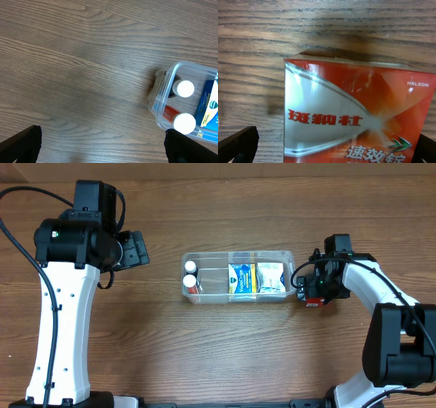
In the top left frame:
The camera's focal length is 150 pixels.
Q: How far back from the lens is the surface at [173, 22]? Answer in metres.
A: about 0.364 m
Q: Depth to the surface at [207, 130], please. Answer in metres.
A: about 0.341 m
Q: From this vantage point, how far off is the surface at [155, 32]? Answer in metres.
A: about 0.364 m
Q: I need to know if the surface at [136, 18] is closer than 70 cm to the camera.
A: yes
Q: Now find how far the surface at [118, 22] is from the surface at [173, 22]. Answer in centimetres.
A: about 13.3 cm
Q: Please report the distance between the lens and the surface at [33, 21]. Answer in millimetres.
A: about 345 mm
